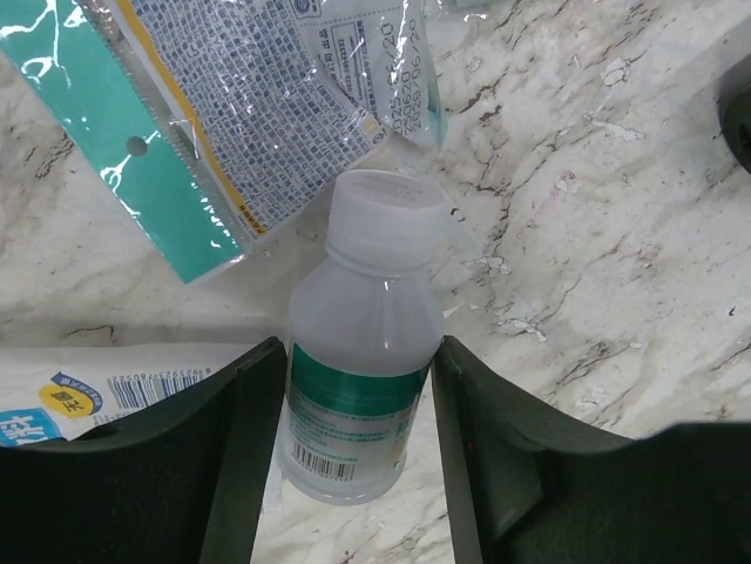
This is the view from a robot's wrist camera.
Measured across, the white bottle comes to four centimetres.
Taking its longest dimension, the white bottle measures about ten centimetres.
